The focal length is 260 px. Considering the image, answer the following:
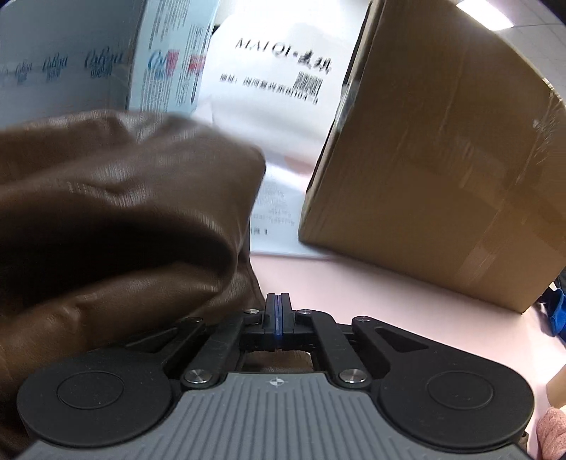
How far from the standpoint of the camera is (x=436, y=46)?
12.2 centimetres

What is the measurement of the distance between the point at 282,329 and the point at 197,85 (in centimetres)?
31.7

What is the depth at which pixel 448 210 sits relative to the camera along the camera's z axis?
7.51 inches

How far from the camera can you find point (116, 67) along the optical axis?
0.503ft

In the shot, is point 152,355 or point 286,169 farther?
point 286,169

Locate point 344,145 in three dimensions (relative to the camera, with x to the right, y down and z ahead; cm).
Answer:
(5.0, -6.7, 18.0)

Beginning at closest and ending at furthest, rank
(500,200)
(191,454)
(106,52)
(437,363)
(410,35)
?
(191,454) → (437,363) → (410,35) → (106,52) → (500,200)

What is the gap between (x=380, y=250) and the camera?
21.5cm

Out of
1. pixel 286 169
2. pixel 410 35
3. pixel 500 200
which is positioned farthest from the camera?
pixel 286 169

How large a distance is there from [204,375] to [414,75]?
204mm

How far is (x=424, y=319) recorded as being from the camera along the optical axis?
0.18 metres

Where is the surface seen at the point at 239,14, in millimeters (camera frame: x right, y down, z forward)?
(-67, -418, 358)

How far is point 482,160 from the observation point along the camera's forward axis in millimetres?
158

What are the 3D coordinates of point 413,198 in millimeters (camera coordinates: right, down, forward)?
(112, -32, 192)

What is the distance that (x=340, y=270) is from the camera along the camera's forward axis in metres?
0.20

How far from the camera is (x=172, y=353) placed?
63mm

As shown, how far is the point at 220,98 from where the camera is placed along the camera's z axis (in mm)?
358

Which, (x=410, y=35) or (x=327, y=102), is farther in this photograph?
(x=327, y=102)

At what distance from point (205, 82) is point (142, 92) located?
195 mm

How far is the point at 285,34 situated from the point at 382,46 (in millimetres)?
310

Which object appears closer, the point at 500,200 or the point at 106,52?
the point at 106,52

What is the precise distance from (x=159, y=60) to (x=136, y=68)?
0.110 ft

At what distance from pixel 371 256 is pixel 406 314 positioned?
0.199ft
